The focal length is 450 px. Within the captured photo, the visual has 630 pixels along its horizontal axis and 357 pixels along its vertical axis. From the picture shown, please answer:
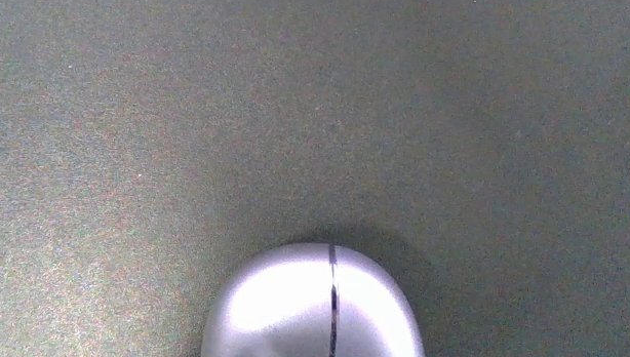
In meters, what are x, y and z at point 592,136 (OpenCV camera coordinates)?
(0.071, -0.011, 0.118)

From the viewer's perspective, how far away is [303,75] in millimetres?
114

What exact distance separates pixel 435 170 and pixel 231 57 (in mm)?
60

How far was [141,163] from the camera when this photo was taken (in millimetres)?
110

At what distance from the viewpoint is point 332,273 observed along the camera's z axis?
9.4 centimetres

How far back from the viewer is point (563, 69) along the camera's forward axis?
0.119 meters

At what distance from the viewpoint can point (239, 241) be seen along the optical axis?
111 mm

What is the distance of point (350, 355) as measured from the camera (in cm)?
8.8

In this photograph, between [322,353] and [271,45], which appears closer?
[322,353]

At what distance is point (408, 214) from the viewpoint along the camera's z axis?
0.374 ft

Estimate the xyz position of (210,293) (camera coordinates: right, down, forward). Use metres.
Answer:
(-0.026, 0.029, 0.110)

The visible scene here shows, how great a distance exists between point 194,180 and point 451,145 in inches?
2.60

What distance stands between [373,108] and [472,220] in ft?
0.123

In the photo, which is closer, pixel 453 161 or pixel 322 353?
pixel 322 353

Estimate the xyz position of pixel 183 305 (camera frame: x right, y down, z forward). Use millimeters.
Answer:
(-33, 32, 109)

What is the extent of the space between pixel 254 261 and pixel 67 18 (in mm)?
80

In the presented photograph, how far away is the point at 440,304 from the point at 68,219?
9.6 centimetres

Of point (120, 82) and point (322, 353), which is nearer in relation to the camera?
point (322, 353)

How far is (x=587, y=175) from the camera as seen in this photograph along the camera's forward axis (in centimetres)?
11.8

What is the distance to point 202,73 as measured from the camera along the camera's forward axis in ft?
0.368
